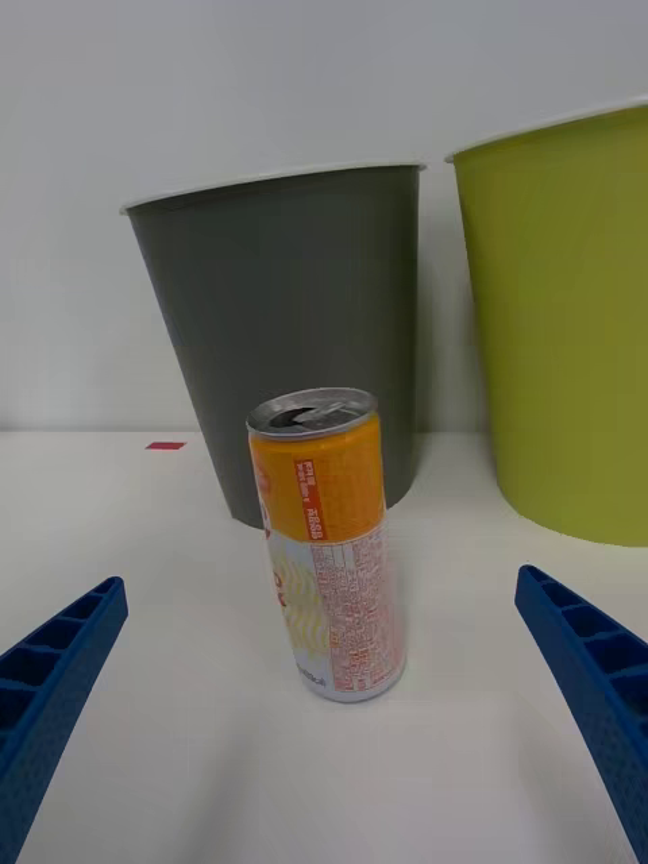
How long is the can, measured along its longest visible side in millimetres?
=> 140 millimetres
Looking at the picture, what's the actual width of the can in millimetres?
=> 49 millimetres
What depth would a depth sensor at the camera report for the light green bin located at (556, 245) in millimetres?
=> 263 millimetres
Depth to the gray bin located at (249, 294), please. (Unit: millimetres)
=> 306 millimetres
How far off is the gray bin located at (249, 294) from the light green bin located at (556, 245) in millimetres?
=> 166 millimetres
